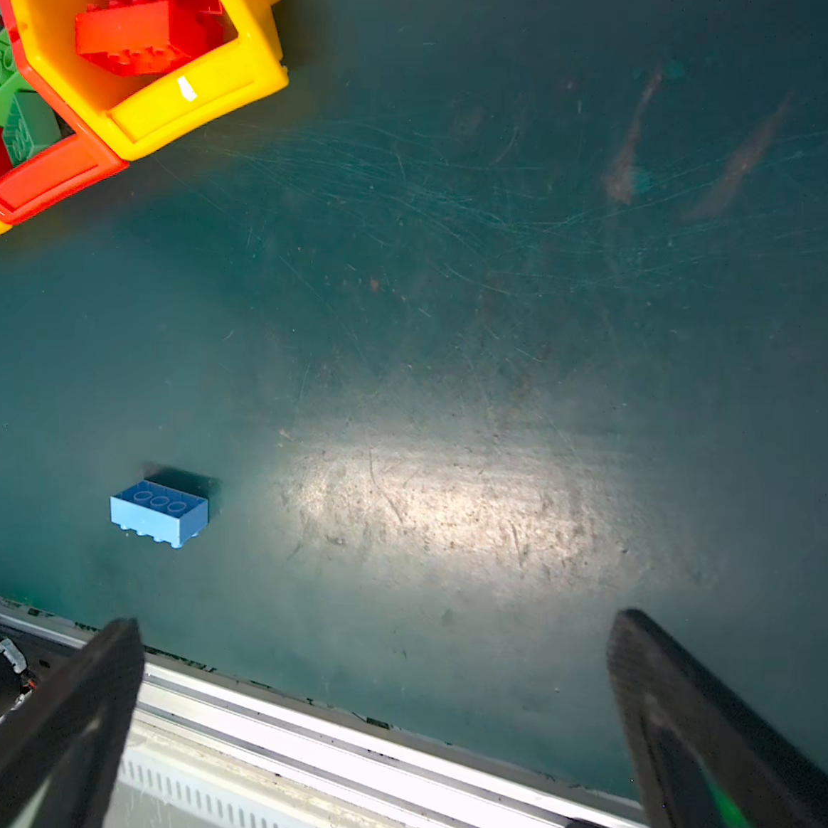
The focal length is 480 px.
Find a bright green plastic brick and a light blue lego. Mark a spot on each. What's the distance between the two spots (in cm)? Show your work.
Bright green plastic brick: at (1, 80), depth ≈ 29.8 cm
Light blue lego: at (153, 511), depth ≈ 33.6 cm
Gap across the image ≈ 27.2 cm
Depth gap = 33.6 − 29.8 = 3.8 cm
Straight-line distance = √(gap across the image² + depth gap²) = √(27.2² + 3.8²) = 27.5 cm
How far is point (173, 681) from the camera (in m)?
0.396
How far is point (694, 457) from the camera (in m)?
0.238
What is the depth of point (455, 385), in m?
0.276
